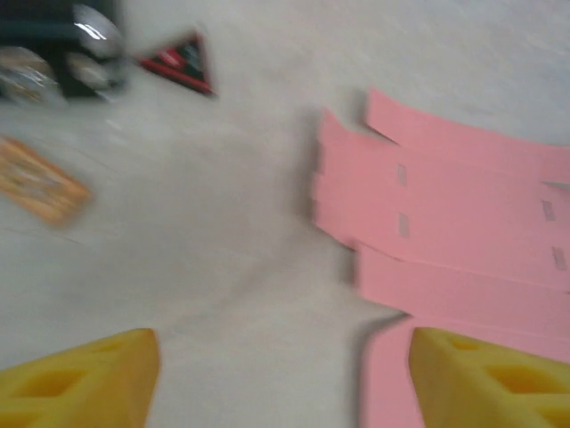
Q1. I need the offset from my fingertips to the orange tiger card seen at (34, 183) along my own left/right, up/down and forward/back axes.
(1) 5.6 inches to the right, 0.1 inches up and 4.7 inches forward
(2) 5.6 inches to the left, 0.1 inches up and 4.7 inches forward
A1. 2

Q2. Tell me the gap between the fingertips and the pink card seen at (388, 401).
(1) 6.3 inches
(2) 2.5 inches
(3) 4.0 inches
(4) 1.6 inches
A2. 1

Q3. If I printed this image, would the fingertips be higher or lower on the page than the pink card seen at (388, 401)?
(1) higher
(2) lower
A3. 1

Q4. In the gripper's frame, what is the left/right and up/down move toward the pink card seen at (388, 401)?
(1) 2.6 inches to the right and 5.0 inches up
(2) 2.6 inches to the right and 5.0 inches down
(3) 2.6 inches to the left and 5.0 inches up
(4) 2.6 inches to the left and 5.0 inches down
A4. 2

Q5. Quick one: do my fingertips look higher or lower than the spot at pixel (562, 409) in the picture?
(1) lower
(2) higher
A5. 2

